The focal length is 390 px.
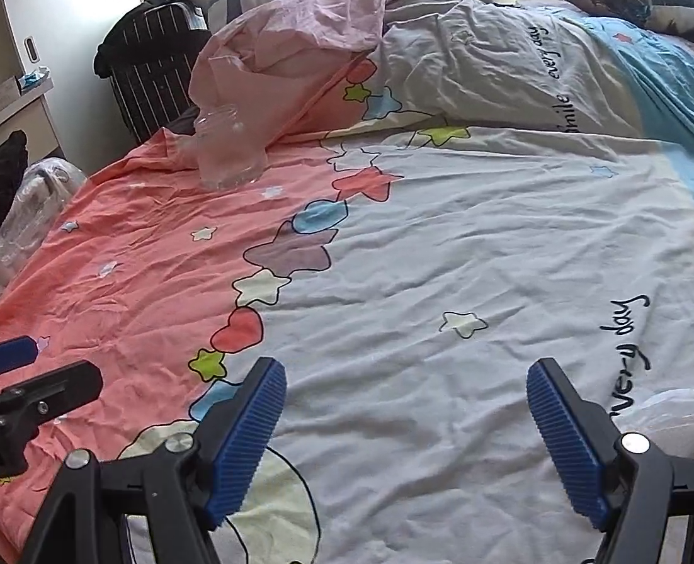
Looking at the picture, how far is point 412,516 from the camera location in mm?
188

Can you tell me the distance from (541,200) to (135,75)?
3.341 ft

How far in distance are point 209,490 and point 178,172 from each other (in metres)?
0.622

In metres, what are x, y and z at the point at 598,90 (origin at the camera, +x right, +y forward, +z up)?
(0.341, 0.405, 0.267)

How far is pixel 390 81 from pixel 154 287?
41.2 cm

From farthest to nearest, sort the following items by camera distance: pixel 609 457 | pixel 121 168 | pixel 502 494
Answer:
pixel 121 168, pixel 502 494, pixel 609 457

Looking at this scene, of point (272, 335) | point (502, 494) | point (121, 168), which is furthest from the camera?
point (121, 168)

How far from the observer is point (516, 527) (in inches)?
6.51

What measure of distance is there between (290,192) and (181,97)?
2.301ft

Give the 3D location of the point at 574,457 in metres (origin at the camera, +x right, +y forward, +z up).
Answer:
(0.051, 0.072, -0.042)

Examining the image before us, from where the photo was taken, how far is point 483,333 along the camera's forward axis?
0.258m

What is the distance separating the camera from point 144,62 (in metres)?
0.796

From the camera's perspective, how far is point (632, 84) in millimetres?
382

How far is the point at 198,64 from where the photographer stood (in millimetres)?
547

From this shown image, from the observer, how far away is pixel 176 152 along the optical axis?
643 millimetres

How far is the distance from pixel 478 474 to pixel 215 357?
21.6 cm

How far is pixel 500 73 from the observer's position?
43.4 cm

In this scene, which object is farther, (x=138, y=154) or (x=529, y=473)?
(x=138, y=154)

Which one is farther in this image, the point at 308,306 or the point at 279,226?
the point at 279,226

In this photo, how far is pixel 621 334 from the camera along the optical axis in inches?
8.59

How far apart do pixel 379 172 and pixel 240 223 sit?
0.564 ft

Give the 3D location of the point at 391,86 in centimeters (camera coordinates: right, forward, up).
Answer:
(5.6, 50.0, 27.8)

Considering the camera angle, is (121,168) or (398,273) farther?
(121,168)
